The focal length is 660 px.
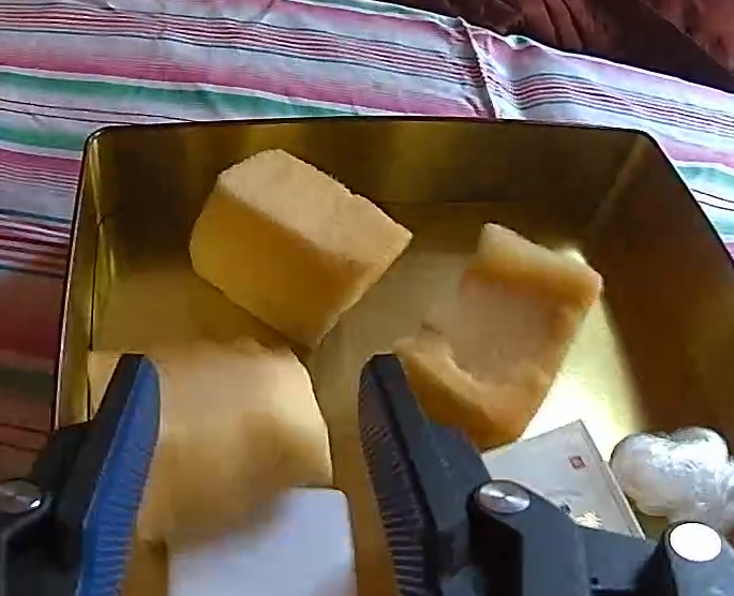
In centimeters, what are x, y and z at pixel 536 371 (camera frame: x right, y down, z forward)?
(6.1, 2.7, 23.0)

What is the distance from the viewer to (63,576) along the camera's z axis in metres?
0.066

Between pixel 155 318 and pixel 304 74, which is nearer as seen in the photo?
pixel 155 318

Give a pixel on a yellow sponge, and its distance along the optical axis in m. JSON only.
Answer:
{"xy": [241, 446], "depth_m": 0.190}

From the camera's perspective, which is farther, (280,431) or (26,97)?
(26,97)

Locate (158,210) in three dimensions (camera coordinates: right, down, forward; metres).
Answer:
(-0.090, -0.037, 0.273)

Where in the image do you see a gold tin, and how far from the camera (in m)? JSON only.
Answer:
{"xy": [359, 135], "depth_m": 0.279}

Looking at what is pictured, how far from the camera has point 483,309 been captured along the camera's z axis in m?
0.244

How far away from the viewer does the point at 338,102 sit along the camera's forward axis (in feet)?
1.191

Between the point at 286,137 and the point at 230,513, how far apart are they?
6.09 inches

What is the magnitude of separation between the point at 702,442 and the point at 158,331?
0.730 feet

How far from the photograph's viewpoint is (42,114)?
312mm

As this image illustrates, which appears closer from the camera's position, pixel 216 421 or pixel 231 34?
pixel 216 421

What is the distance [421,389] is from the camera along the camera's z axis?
0.225 meters

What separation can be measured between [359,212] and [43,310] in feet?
0.449

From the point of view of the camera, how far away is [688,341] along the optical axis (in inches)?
11.73

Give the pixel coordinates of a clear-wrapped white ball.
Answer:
(680, 467)

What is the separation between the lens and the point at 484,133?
295 millimetres

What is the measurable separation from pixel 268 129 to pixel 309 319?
0.082m

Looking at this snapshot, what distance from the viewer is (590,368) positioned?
0.293 m
